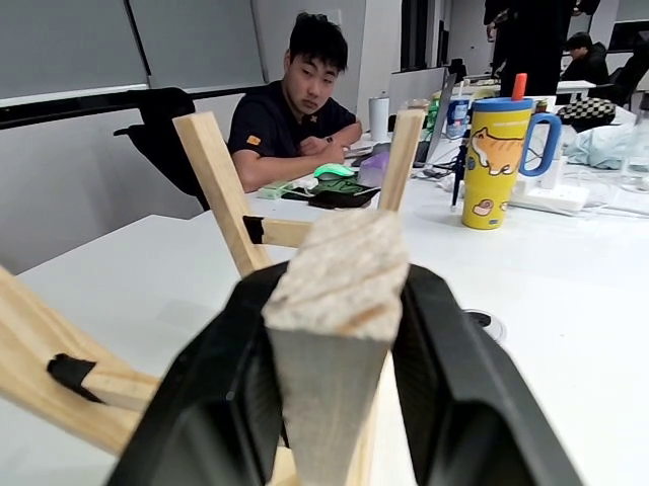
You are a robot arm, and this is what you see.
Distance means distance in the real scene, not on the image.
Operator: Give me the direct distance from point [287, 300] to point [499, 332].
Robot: 33.8 cm
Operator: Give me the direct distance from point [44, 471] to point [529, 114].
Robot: 70.3 cm
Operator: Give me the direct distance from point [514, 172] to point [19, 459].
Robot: 69.7 cm
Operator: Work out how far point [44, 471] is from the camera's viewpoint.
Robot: 25.1 cm
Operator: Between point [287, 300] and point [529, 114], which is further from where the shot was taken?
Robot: point [529, 114]
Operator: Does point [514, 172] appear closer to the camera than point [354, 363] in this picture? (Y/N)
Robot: N
